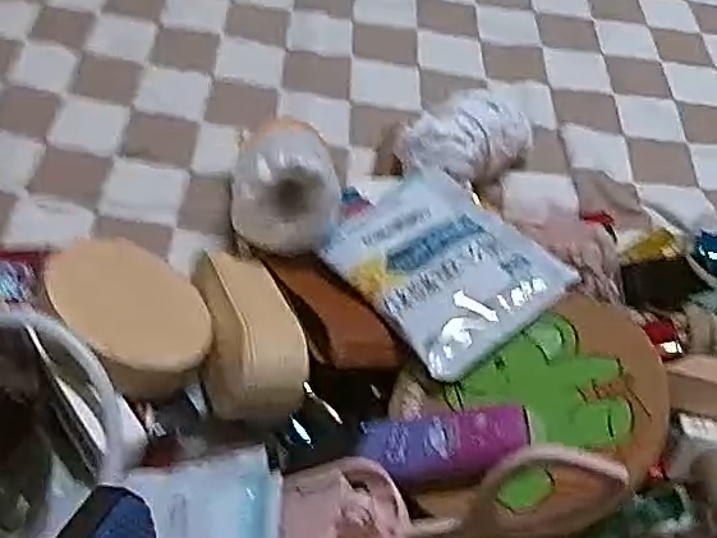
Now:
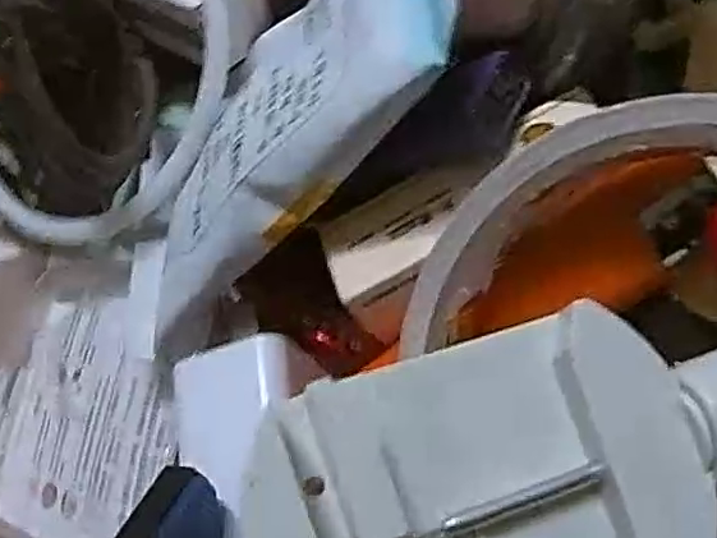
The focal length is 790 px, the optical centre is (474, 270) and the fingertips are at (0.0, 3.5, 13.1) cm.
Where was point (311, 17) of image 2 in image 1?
[173, 510]
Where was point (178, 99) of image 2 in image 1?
[61, 472]
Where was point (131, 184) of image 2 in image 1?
[15, 513]
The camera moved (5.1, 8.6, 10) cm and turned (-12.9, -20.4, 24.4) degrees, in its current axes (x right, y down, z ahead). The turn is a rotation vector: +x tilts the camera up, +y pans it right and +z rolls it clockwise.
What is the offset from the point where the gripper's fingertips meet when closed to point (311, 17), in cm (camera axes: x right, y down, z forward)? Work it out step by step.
Same point in image 1: (173, 510)
Lens distortion: too large to triangulate
Depth ~ 15.1 cm
Right of the camera ~ -3.3 cm
Down from the camera ~ -5.1 cm
From the fingertips = (right, down, depth) - fingertips = (-3.3, -5.1, 15.1) - (0.0, 3.5, 13.1) = (-3.3, -8.6, 2.0) cm
Would the fingertips close on that exact spot? no
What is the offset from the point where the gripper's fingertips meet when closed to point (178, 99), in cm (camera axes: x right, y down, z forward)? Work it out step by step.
Same point in image 1: (61, 472)
Lens distortion: too large to triangulate
Depth ~ 17.9 cm
Right of the camera ~ -7.2 cm
Down from the camera ~ -4.2 cm
From the fingertips = (right, down, depth) - fingertips = (-7.2, -4.2, 17.9) - (0.0, 3.5, 13.1) = (-7.2, -7.7, 4.8) cm
Would the fingertips close on that exact spot? no
